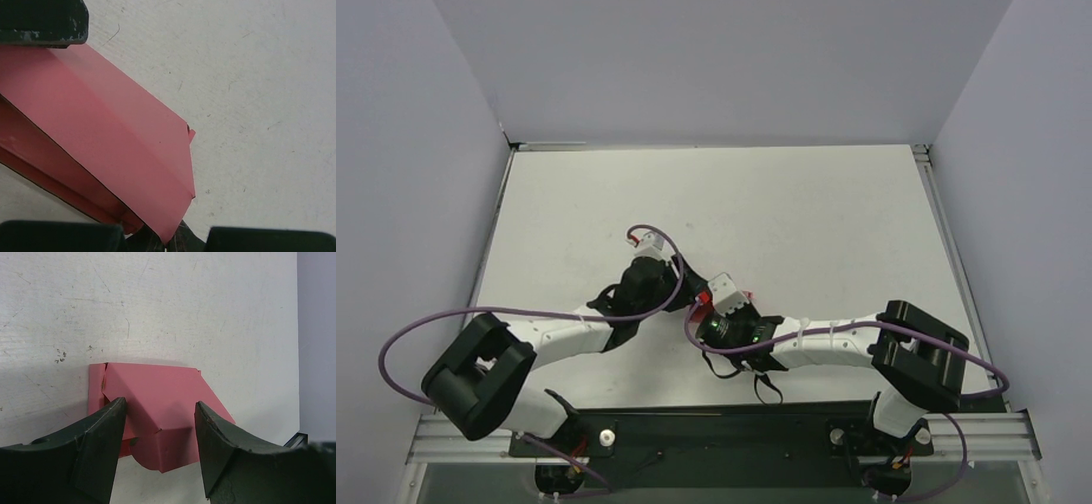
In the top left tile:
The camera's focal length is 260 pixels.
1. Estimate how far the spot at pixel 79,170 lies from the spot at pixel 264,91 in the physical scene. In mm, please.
193 mm.
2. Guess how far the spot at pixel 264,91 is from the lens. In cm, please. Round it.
26 cm.
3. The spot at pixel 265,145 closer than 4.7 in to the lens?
No.
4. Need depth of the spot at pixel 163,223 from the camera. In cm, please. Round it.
10 cm.
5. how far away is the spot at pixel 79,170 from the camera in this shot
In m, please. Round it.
0.15 m.
